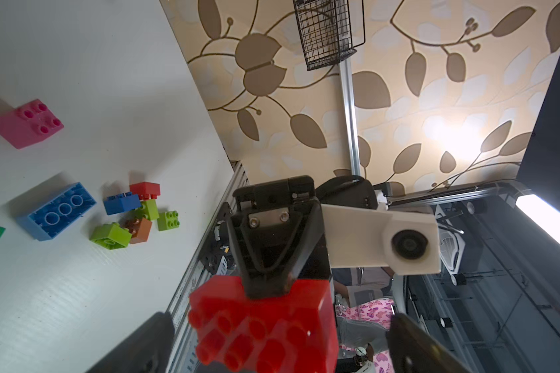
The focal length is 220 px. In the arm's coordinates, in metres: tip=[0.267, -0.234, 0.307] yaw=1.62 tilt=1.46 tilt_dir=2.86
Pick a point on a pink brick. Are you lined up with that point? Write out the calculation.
Pink brick: pixel (27, 124)
Going straight down, the gripper lands at: (227, 329)
Error right in the image ≈ -0.071 m
Error up in the image ≈ 0.174 m
Image right, in the arm's axes = (cos(yaw), sin(yaw)) = (cos(1.62), sin(1.62)) = (-0.049, 0.999)
Image up, in the arm's axes = (-sin(yaw), cos(yaw)) = (-0.999, -0.049)
Move = error right * image right + error up * image up = -0.071 * (-0.049, 0.999) + 0.174 * (-0.999, -0.049) = (-0.170, -0.079) m
New position = tip + move = (0.267, -0.234) + (-0.170, -0.079) = (0.097, -0.313) m
Length of the move = sqrt((-0.170)^2 + (-0.079)^2) = 0.187 m
Lined up (within 0.02 m)? 0.187 >= 0.02, so no
